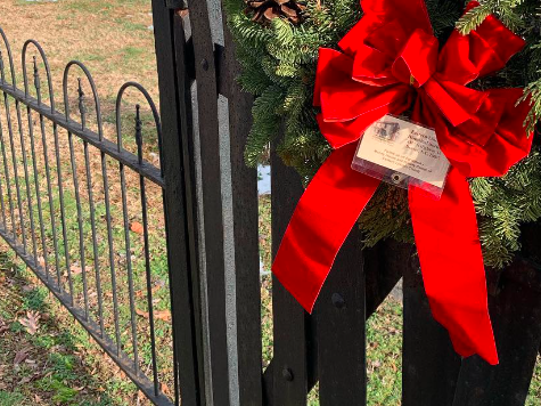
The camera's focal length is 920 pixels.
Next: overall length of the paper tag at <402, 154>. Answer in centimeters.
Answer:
9.2
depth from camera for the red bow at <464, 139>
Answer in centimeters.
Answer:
89.4
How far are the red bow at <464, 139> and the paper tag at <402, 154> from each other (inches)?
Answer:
2.6
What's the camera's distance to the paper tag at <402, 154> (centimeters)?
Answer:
92.7
